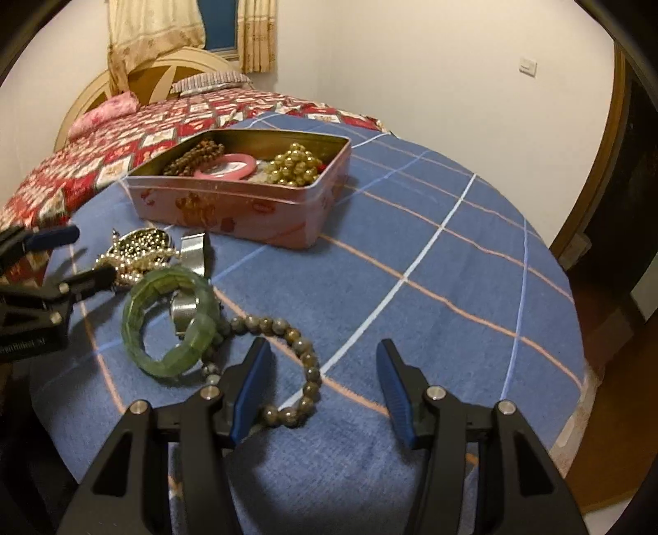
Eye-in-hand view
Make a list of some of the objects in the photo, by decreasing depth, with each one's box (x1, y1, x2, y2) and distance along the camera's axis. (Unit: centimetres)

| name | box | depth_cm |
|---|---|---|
| striped pillow | [170, 71, 253, 93] | 133.3 |
| brown beaded bracelet | [162, 140, 224, 176] | 25.9 |
| bed | [2, 58, 598, 535] | 19.1 |
| pink metal tin box | [127, 129, 351, 249] | 16.4 |
| green beaded bracelet | [121, 265, 223, 378] | 10.7 |
| brown beaded bracelet | [202, 315, 321, 428] | 9.5 |

